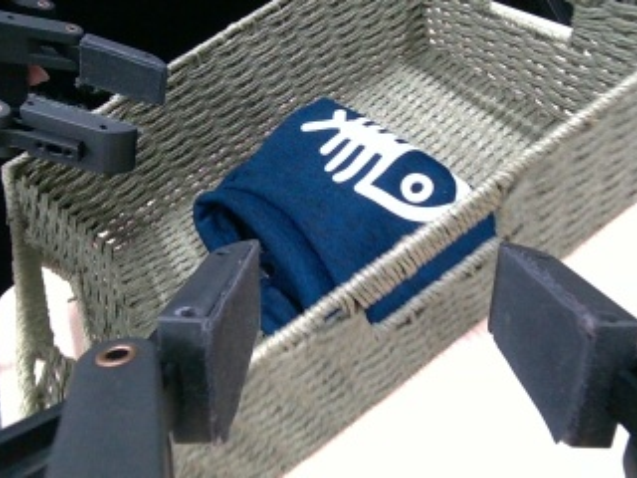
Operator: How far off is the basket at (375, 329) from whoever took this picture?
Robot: Around 21.3 centimetres.
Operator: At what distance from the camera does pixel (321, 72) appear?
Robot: Around 40.2 centimetres.
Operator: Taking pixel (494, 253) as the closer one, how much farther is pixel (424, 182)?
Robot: Around 5.5 centimetres.
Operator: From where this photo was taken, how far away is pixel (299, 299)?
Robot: Around 27.8 centimetres.
